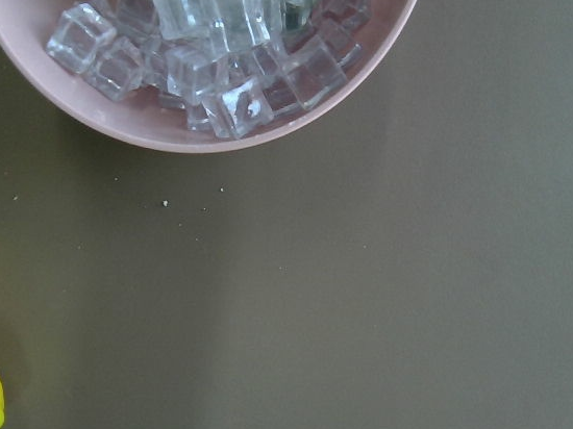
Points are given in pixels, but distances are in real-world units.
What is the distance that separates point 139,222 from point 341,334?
0.493 ft

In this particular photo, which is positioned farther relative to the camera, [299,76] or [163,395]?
[163,395]

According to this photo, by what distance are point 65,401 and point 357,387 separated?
20.0cm

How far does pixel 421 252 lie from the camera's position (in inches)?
11.97

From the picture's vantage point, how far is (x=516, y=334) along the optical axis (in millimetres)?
306

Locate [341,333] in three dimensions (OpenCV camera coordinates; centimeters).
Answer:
(3.5, 7.8, 31.2)

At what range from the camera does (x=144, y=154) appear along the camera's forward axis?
30.7 centimetres

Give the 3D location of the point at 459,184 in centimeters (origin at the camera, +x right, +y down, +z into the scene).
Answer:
(10.7, -1.8, 29.9)

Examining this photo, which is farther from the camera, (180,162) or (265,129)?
(180,162)

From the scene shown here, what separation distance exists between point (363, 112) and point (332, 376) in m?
0.171

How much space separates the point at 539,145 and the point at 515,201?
3.6 cm

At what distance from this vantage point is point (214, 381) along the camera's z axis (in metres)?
0.320

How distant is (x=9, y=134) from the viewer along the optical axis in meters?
0.310

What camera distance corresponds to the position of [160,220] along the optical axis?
0.311m

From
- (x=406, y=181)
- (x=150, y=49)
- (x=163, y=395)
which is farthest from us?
(x=163, y=395)

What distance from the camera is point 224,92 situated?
221 millimetres

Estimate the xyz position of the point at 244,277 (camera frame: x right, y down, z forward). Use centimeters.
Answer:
(-2.7, 4.1, 31.2)

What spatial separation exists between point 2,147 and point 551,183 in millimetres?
347

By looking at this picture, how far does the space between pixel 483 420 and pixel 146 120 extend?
279 millimetres

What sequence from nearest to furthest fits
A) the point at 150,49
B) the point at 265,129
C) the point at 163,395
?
the point at 265,129, the point at 150,49, the point at 163,395

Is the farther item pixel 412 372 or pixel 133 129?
pixel 412 372

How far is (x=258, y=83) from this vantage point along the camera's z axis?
0.742 feet

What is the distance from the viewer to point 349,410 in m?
0.317
